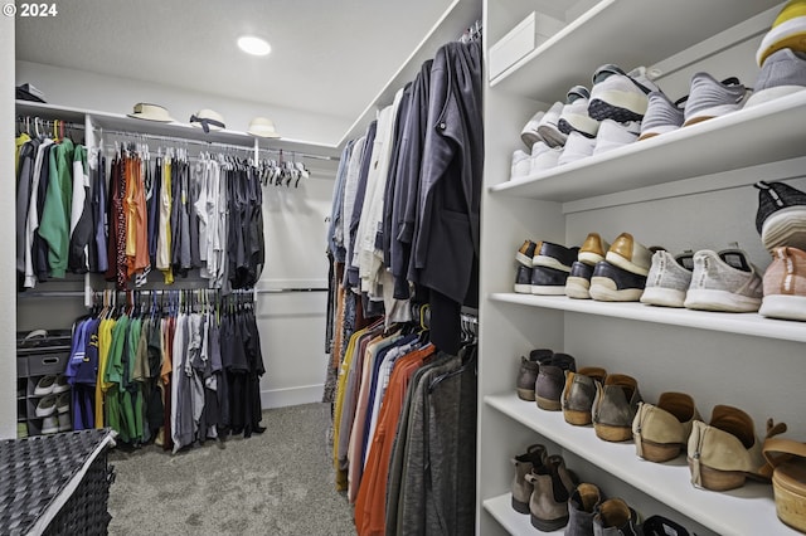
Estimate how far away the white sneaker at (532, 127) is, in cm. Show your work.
Edges: (533, 114), (531, 148)
True span across the line of sight ≈ 10.1 cm
Apparent span = √((533 - 531)² + (148 - 114)²) = 34 px
Focal length ≈ 370 px
Depth = focal length · true span / apparent span = 370 · 10.1 / 34 = 109.9 cm
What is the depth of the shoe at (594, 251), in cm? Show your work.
Edges: (598, 233), (586, 264)
True span across the line of sight ≈ 8.4 cm
Apparent span = √((598 - 586)² + (264 - 233)²) = 33 px
Depth = focal length · true span / apparent span = 370 · 8.4 / 33 = 94.2 cm
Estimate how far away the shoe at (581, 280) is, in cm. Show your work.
Edges: (581, 261), (577, 299)
True span across the line of sight ≈ 9.6 cm
Apparent span = √((581 - 577)² + (299 - 261)²) = 38 px
Depth = focal length · true span / apparent span = 370 · 9.6 / 38 = 93.5 cm
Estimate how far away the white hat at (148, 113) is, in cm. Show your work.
Edges: (128, 114), (174, 120)
True span across the line of sight ≈ 28.8 cm
Apparent span = √((174 - 128)² + (120 - 114)²) = 46 px
Depth = focal length · true span / apparent span = 370 · 28.8 / 46 = 231.7 cm
